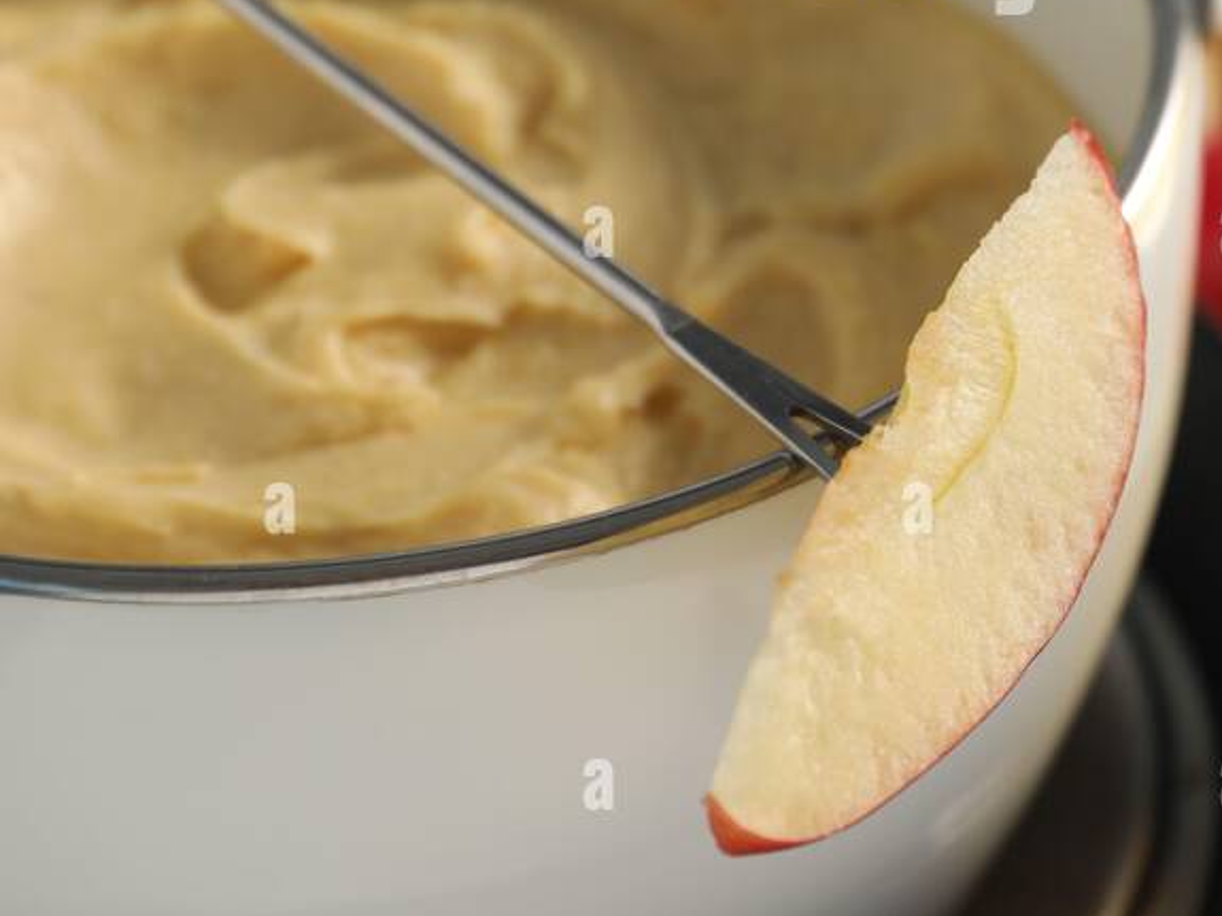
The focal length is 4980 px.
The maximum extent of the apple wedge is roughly 0.078 m.
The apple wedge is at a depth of 0.518 m.
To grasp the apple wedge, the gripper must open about 0.027 m.
